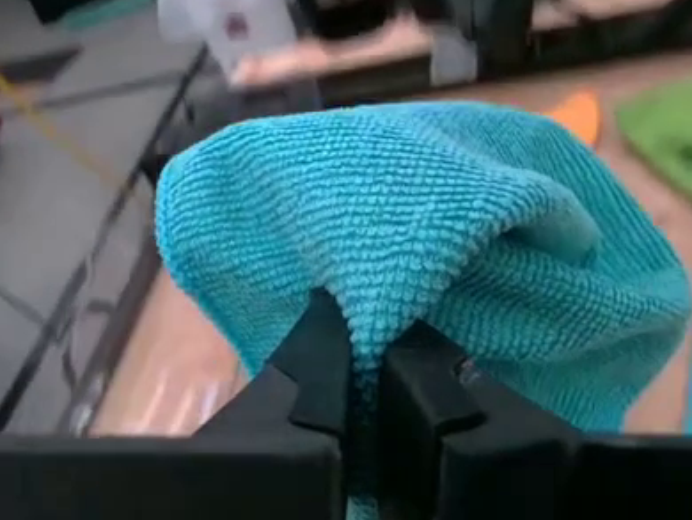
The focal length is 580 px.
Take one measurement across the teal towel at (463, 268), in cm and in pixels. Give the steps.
Physical size ≈ 10.8 cm
Edge pixels: (183, 289), (674, 254)
Size in the image = √((674 − 183)² + (289 − 254)²) = 492 px
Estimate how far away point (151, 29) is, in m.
3.600
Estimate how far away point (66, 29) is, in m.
4.199
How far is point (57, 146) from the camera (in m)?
2.940
